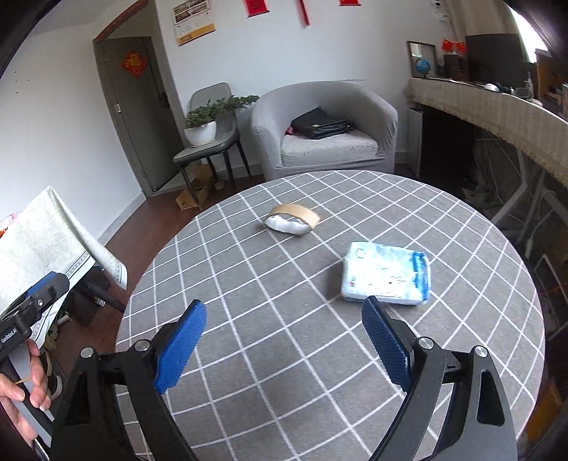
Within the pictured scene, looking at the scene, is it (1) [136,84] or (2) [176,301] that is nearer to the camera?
(2) [176,301]

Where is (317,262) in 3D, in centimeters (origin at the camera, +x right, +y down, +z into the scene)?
(3.4, 2.4, 21.7)

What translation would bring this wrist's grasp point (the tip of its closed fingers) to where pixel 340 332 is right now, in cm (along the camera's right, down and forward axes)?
(4.3, 3.7, 2.6)

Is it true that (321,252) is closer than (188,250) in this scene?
Yes

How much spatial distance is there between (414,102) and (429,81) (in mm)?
299

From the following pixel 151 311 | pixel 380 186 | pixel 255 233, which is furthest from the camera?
pixel 380 186

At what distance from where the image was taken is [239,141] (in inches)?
57.60

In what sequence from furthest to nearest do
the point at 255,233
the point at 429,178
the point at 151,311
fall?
the point at 429,178 → the point at 255,233 → the point at 151,311

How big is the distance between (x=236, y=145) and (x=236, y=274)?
1.59m

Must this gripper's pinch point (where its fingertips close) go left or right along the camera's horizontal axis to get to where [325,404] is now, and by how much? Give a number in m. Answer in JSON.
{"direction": "right", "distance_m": 0.027}

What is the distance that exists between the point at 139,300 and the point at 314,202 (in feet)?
0.88

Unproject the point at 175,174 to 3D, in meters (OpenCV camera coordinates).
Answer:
(-1.361, -0.817, 2.436)

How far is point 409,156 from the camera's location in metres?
1.35

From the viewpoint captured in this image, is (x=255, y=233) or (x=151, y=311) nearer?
(x=151, y=311)

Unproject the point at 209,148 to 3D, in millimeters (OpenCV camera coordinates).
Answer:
(-443, -547, 1176)

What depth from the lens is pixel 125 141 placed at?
65.45 inches

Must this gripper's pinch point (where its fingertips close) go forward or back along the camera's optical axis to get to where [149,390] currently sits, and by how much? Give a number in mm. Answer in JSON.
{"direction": "back", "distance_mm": 85}

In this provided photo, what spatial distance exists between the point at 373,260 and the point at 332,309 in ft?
0.19

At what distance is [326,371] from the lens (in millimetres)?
134

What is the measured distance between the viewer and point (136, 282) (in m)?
1.05

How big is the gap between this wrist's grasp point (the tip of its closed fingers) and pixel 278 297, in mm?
67

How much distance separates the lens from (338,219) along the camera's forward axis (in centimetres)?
26.2

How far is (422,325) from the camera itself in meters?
0.14

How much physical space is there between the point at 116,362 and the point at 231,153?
1.78m

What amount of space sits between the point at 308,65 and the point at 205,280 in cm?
153.8

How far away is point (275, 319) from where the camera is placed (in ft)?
0.58

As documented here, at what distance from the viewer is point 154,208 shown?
1.80 m
